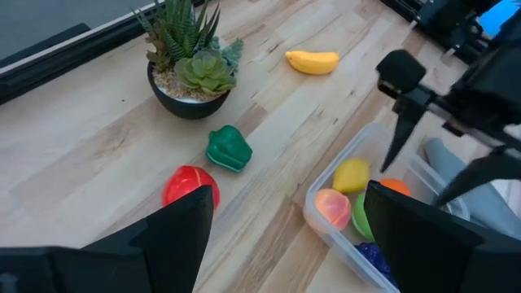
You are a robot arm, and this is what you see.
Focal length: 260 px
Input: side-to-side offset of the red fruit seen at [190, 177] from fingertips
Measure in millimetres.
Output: It comes to 86 mm left.
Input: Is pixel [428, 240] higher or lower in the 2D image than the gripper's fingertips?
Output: In the 2D image, pixel [428, 240] appears lower than the gripper's fingertips.
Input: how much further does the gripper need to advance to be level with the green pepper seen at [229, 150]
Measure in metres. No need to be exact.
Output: 0.19 m in the pointing direction.
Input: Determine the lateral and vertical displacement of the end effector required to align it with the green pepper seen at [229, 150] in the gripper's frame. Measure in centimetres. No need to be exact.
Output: It's 5 cm left and 5 cm down.
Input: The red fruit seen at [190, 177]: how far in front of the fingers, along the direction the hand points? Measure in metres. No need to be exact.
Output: Estimated 0.15 m.
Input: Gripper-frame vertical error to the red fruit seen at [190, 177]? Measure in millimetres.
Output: It's 66 mm down.
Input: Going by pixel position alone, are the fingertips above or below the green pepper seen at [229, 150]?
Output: The fingertips appear below the green pepper seen at [229, 150] in the image.
